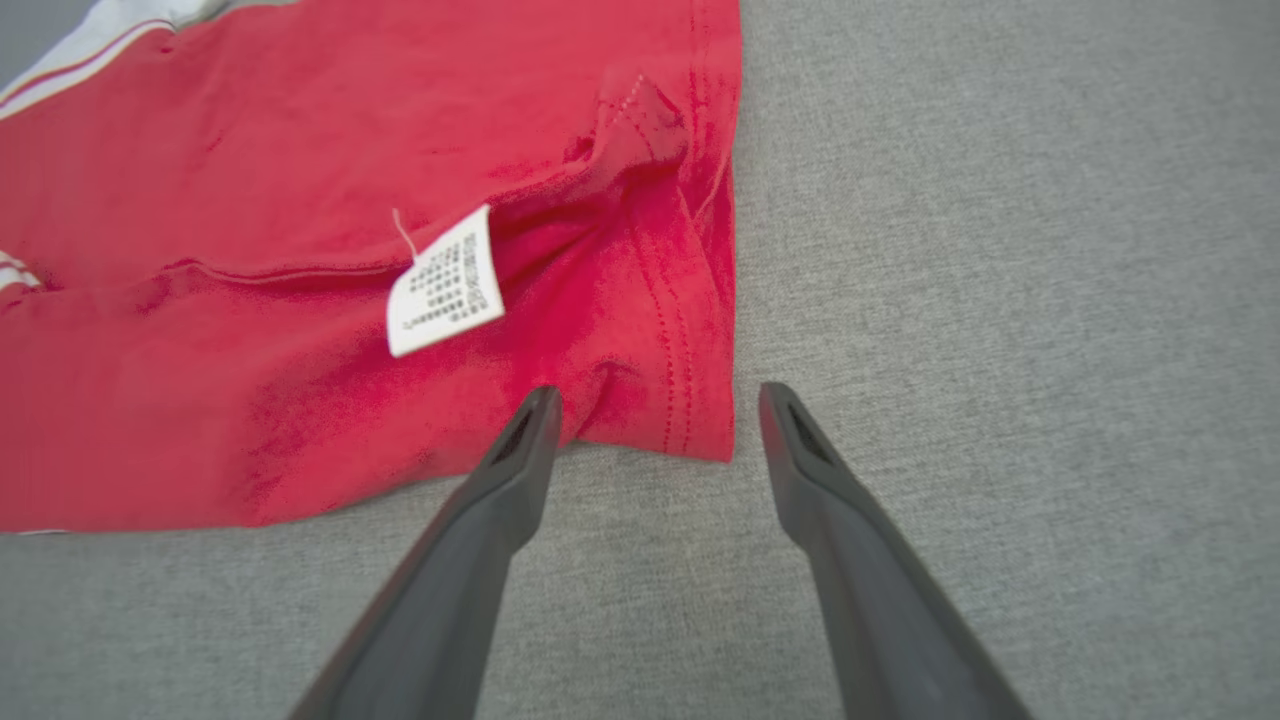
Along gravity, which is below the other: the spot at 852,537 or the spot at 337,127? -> The spot at 337,127.
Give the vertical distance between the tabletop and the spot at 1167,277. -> About 0 cm.
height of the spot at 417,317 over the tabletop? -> About 5 cm.
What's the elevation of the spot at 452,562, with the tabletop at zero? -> About 7 cm.
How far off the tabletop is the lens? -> About 14 cm.
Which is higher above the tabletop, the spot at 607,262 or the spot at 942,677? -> The spot at 942,677.
